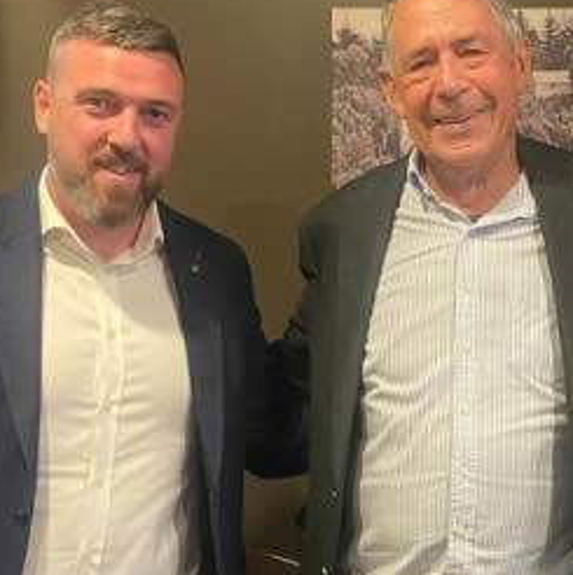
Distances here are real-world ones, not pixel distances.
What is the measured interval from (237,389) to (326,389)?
0.44 feet

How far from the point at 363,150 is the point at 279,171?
0.18 m

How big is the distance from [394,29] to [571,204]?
14.7 inches

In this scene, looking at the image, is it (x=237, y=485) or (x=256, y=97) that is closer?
(x=237, y=485)

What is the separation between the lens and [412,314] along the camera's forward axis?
1.84 meters

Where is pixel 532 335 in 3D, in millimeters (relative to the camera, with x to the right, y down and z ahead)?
(357, 69, 1800)

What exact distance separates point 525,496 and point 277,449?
0.48m

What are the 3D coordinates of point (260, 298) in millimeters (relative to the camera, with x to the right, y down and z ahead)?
(-49, 22, 2495)

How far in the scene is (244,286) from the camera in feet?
6.57

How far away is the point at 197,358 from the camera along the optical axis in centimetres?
185

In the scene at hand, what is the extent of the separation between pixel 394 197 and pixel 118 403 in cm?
52

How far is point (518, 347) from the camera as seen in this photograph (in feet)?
5.89

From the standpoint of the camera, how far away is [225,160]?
2478mm

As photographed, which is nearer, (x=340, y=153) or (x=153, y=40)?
(x=153, y=40)

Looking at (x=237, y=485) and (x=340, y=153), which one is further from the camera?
(x=340, y=153)

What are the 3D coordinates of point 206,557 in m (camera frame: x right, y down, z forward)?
(-0.12, 0.41, 1.92)

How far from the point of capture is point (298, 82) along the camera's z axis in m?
2.44

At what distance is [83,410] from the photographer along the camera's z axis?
1768mm

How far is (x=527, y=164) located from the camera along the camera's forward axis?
1.89 m

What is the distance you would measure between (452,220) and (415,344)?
7.7 inches

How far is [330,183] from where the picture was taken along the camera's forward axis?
95.8 inches
